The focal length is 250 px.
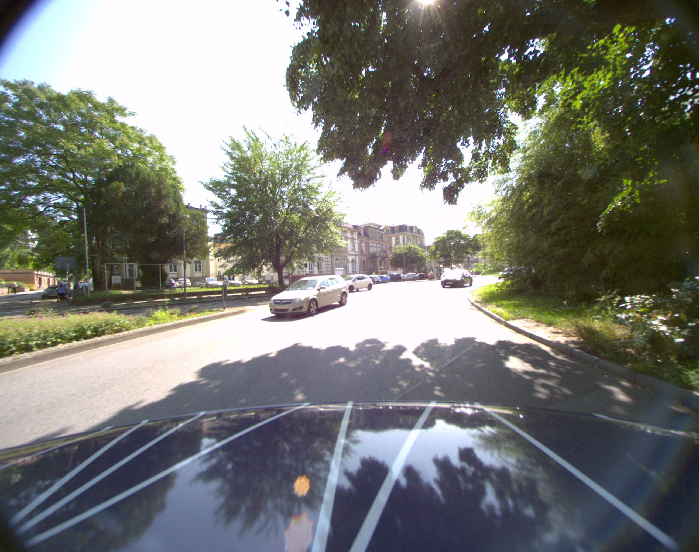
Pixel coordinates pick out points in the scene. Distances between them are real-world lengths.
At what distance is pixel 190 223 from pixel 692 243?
30743mm

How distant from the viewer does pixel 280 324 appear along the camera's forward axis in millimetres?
8465

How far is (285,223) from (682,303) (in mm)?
23295

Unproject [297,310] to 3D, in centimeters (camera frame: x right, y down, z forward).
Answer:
(-189, 114, 867)

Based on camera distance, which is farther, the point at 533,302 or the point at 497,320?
the point at 533,302

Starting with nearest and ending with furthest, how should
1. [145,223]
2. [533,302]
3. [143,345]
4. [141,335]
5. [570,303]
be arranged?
[143,345]
[141,335]
[570,303]
[533,302]
[145,223]

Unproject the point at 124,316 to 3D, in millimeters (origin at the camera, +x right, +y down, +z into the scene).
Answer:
(-11461, 1889, 12405)

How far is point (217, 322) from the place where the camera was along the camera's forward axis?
9.34 m

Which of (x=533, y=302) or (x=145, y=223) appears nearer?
(x=533, y=302)

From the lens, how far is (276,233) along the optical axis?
23.5m

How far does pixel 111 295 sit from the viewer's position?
74.8ft

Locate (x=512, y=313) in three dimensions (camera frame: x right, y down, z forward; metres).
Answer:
(4.91, 1.04, 7.45)

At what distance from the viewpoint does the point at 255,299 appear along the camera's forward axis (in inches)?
783

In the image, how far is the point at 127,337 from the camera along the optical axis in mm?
6769

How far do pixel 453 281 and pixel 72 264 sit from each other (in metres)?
32.6

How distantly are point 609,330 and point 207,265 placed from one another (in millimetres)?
50518

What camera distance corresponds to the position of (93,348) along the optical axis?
5.79 m

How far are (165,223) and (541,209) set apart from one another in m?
26.9

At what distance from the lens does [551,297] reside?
30.4ft

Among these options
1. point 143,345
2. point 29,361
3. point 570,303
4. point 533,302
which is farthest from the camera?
point 533,302

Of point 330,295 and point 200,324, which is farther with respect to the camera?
point 330,295

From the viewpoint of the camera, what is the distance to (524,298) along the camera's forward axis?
10357 mm

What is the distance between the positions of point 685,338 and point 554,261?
6.40 m
